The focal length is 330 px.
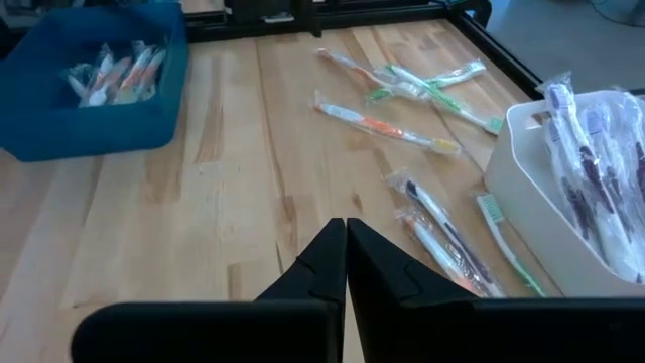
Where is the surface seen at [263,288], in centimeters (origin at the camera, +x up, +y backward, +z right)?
(-8.9, -26.5, -4.6)

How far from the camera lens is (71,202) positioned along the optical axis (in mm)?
323

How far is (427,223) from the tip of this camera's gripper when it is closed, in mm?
212

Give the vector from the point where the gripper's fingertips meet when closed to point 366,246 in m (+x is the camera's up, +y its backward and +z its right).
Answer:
(0.001, 0.026, 0.001)

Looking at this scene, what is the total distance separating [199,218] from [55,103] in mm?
285

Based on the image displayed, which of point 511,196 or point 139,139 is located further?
point 139,139

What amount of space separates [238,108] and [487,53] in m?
0.387

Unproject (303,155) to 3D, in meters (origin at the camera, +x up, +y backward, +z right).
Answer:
(0.026, -0.364, -0.019)

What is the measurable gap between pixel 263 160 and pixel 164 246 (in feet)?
0.428

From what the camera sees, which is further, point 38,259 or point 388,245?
point 38,259

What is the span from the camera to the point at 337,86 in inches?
17.84

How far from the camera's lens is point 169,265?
0.279 meters

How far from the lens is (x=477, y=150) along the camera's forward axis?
0.368 meters

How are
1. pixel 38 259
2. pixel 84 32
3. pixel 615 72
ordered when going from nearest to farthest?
pixel 38 259, pixel 84 32, pixel 615 72

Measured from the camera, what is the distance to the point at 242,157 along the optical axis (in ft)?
1.193

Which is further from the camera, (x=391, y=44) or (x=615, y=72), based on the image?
(x=615, y=72)

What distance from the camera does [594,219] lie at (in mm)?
252

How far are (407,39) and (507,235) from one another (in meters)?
0.376

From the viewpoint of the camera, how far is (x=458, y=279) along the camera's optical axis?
0.262 m

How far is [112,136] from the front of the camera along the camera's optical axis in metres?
0.348

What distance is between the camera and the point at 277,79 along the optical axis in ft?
1.527

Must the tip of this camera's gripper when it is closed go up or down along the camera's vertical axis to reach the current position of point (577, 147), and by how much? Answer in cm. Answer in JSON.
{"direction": "up", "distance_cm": 4.4}

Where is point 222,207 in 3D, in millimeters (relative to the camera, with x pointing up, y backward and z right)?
(-27, -319, -96)

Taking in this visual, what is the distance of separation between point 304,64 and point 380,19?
187 millimetres

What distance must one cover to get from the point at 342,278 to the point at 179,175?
31.9 cm

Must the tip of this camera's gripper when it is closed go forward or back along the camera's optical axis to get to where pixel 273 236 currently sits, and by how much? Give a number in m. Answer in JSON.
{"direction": "forward", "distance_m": 0.188}

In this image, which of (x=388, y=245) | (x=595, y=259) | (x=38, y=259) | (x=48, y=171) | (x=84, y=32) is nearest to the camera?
(x=388, y=245)
